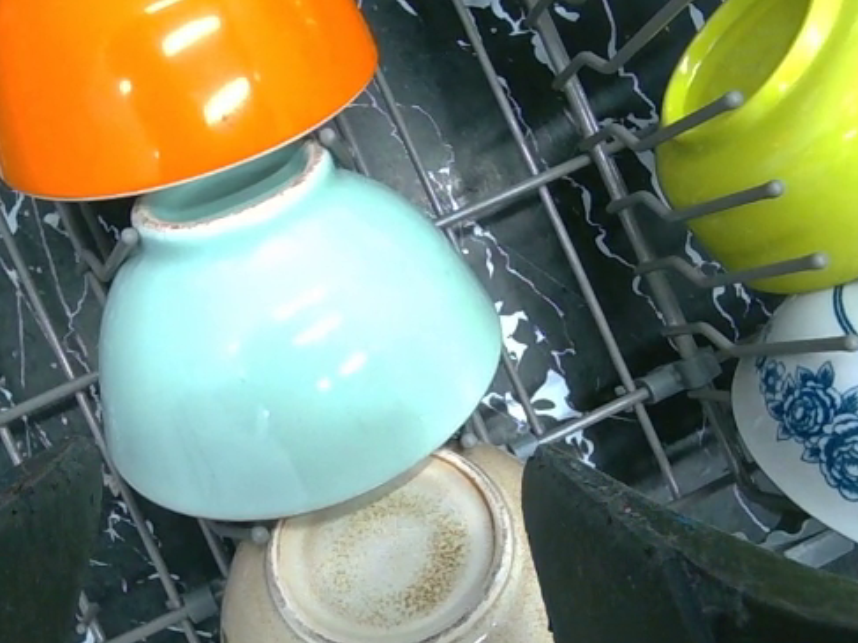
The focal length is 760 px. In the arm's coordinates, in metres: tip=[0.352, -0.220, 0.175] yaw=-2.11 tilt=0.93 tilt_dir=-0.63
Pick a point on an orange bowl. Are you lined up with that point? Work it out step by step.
Orange bowl: pixel (182, 50)
Spot straight below the gripper: (295, 447)
Gap right in the image ~ -0.028 m
Gap up in the image ~ 0.094 m
Image right, in the arm's axes = (cos(yaw), sin(yaw)) = (cos(-2.11), sin(-2.11)) = (-0.513, -0.858)
Image up, in the arm's axes = (-sin(yaw), cos(yaw)) = (0.858, -0.513)
Move = gap right * image right + gap up * image up = -0.028 * (-0.513, -0.858) + 0.094 * (0.858, -0.513) = (0.095, -0.024) m
Target = tip + move = (0.352, -0.220) + (0.095, -0.024) = (0.447, -0.244) m
Length of the move = sqrt(0.095**2 + (-0.024)**2) = 0.098 m
Lined up (within 0.02 m)? 0.098 >= 0.02, so no
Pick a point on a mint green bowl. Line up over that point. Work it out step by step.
Mint green bowl: pixel (300, 328)
Spot straight below the gripper: (295, 447)
Gap right in the image ~ 0.001 m
Gap up in the image ~ 0.028 m
Image right, in the arm's axes = (cos(yaw), sin(yaw)) = (cos(-2.11), sin(-2.11)) = (-0.513, -0.858)
Image up, in the arm's axes = (-sin(yaw), cos(yaw)) = (0.858, -0.513)
Move = gap right * image right + gap up * image up = 0.001 * (-0.513, -0.858) + 0.028 * (0.858, -0.513) = (0.024, -0.015) m
Target = tip + move = (0.352, -0.220) + (0.024, -0.015) = (0.376, -0.235) m
Length of the move = sqrt(0.024**2 + (-0.015)**2) = 0.028 m
Lined up already (within 0.02 m)? 0.028 >= 0.02, so no
